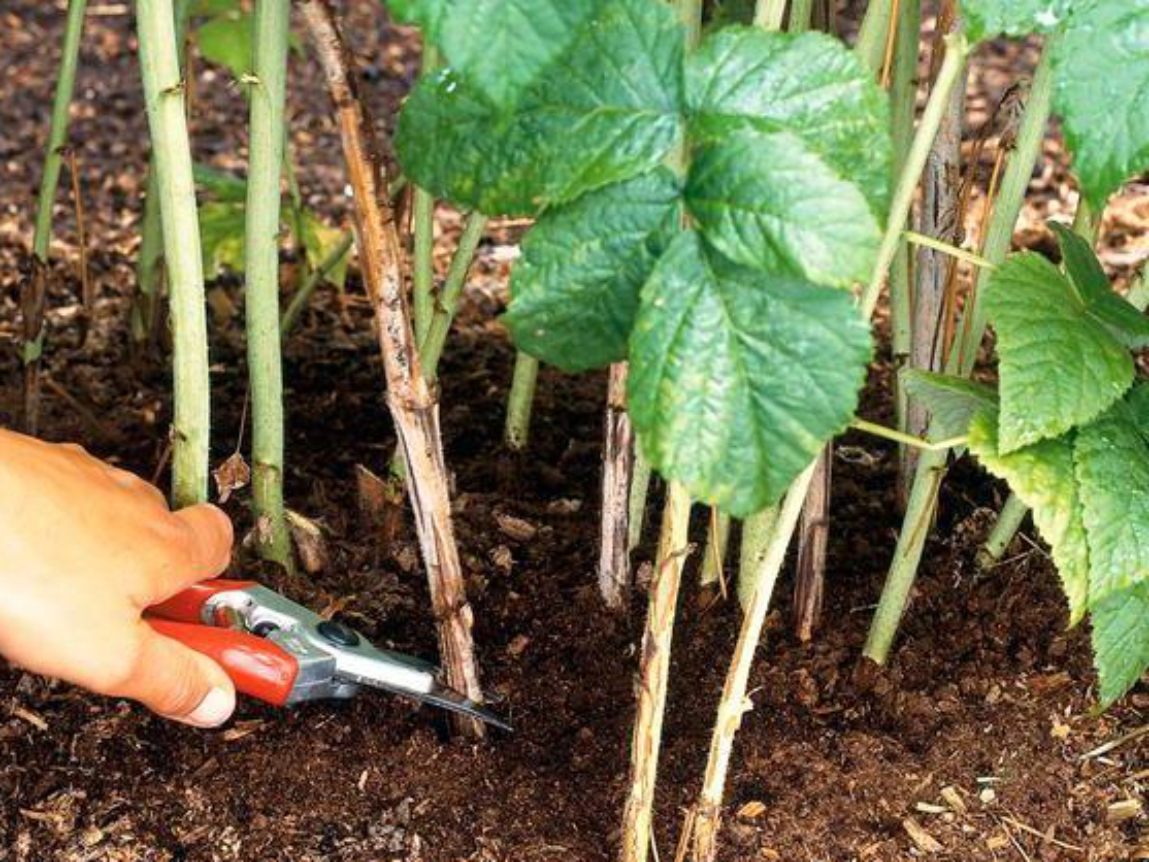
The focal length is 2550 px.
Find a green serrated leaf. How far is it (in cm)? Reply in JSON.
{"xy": [739, 374], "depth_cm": 74.6}
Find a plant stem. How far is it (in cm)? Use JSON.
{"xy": [962, 368], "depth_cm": 101.0}
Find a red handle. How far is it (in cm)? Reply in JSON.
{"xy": [217, 644], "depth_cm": 94.2}
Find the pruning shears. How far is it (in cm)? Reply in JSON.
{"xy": [283, 650], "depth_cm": 95.6}
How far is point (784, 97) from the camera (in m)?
0.755
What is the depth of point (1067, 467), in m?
0.848
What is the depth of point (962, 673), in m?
1.045
